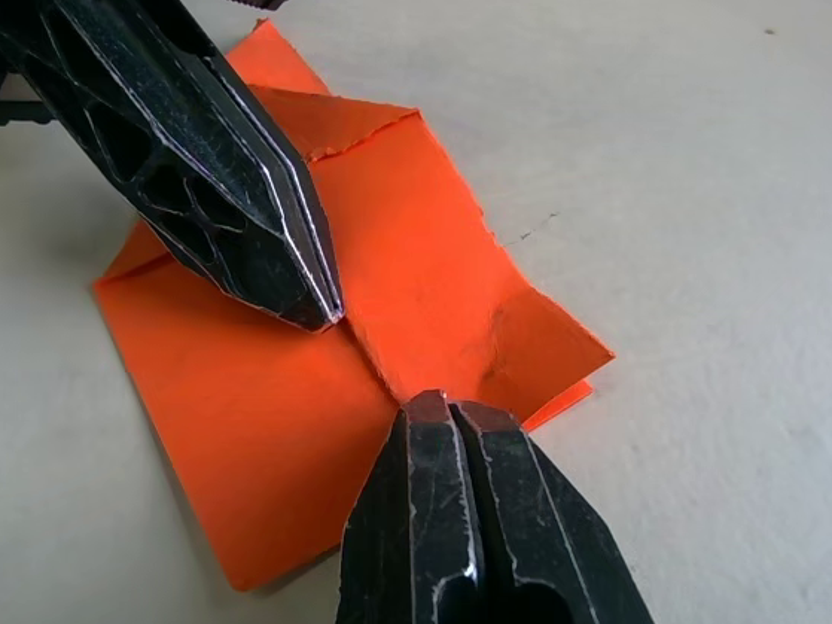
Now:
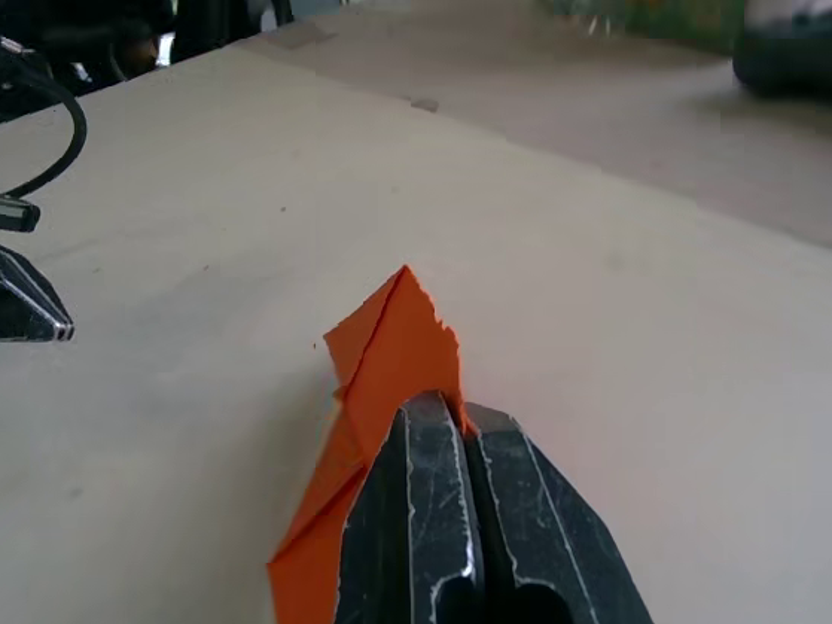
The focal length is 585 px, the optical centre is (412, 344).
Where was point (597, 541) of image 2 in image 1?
on the gripper
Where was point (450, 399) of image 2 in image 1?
on the gripper
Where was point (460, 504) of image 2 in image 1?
on the gripper
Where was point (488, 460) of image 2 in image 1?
on the gripper
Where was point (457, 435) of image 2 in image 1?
on the gripper
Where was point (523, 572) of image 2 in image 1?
on the gripper
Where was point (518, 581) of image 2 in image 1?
on the gripper
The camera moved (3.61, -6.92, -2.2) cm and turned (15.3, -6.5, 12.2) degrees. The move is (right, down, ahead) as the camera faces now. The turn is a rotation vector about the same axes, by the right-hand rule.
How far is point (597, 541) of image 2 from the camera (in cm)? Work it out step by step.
Match in image 1: it moves with the camera, so can't triangulate
Depth ≈ 6.3 cm
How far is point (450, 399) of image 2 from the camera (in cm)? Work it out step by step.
Match in image 1: it moves with the camera, so can't triangulate
Depth ≈ 9.1 cm
